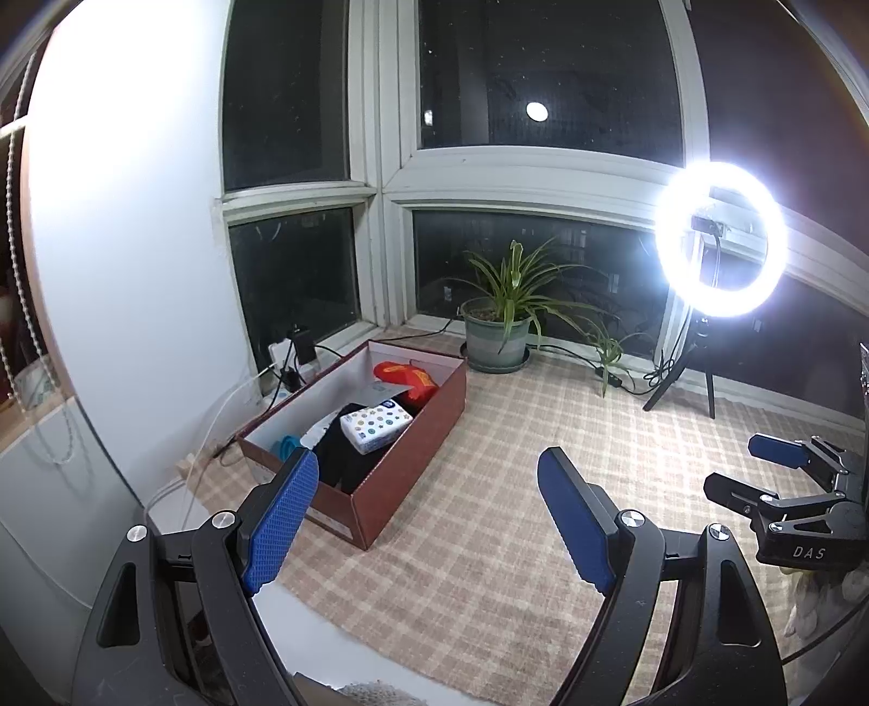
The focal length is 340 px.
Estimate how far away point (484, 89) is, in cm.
54.0
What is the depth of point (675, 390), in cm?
57.9
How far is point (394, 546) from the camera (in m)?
0.339
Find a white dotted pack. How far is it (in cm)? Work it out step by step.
Pixel: (376, 424)
Endpoints: (346, 438), (409, 414)
Size in pixels = sqrt((409 - 346)**2 + (438 - 414)**2) = 67 px
Actual size ~ 7.9 cm
Depth = focal length * actual size / size in pixels = 340 * 7.9 / 67 = 40.1 cm
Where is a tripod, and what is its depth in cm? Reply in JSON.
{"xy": [700, 351], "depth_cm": 46.5}
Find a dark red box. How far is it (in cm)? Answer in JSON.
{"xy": [391, 480], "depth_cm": 35.4}
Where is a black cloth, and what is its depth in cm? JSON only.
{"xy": [348, 459], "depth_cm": 35.7}
